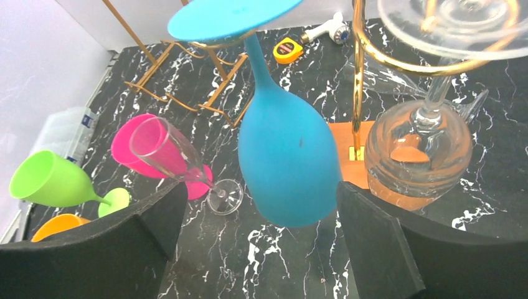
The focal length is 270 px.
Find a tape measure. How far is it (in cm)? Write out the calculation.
Position in the image: (288, 50)
Edges: (276, 60), (297, 43)
Size in pixels = √((297 - 276)² + (60 - 43)²) = 27 px
Real size ≈ 6.0 cm
Depth = focal length × real size / size in pixels = 270 × 6.0 / 27 = 60.0 cm
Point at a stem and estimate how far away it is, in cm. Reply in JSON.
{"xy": [264, 81], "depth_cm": 16.1}
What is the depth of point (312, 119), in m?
0.190
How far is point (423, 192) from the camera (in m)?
0.211
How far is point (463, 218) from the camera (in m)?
0.360
